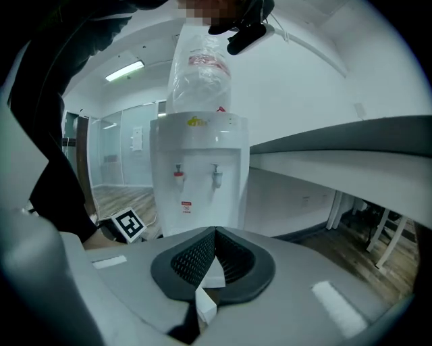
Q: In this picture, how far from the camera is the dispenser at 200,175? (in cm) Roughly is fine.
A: 30 centimetres.
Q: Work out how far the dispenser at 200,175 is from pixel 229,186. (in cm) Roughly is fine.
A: 9 centimetres.
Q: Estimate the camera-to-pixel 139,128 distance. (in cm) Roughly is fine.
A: 233 centimetres.
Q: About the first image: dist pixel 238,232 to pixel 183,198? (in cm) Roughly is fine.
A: 26 centimetres.
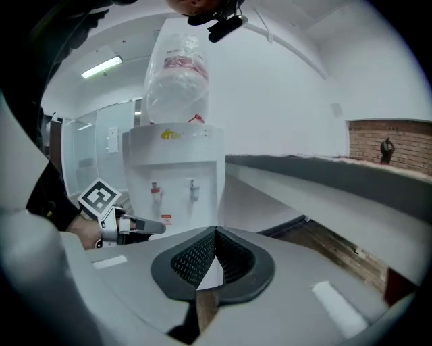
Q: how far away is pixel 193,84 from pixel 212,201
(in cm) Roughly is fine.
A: 38 centimetres.
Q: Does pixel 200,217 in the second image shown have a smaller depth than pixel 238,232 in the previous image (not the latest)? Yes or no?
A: No.
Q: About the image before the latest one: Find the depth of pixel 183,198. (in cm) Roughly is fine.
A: 31 centimetres.
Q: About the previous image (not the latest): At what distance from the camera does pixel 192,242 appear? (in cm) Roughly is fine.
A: 7 centimetres.
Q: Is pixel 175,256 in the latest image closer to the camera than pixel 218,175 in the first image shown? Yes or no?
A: Yes.
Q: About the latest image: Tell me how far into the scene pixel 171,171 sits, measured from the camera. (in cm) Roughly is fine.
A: 28 centimetres.
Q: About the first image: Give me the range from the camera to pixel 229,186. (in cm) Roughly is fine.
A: 30 centimetres.
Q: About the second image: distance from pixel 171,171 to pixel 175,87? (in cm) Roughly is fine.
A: 27 centimetres.
